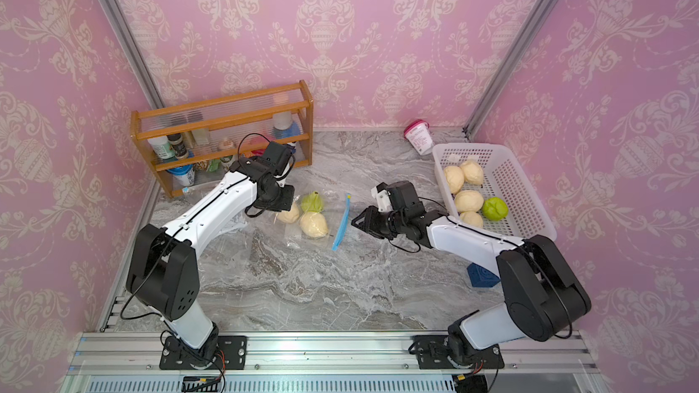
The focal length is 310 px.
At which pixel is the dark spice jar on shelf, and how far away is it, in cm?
(176, 139), 88.7 cm
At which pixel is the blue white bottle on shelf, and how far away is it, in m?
(284, 127), 1.020 m
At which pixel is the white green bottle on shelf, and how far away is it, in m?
(161, 146), 0.904 m
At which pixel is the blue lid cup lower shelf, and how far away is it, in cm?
(184, 175), 97.7 cm
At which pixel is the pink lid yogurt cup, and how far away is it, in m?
(417, 131), 1.135 m
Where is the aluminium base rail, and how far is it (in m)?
(568, 372), 0.729 m
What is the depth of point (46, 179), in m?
0.675
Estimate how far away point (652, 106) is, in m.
0.620
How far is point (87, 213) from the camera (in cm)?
80.3
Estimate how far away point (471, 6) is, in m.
0.881
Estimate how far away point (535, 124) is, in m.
0.926
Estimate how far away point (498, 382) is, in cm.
69.9
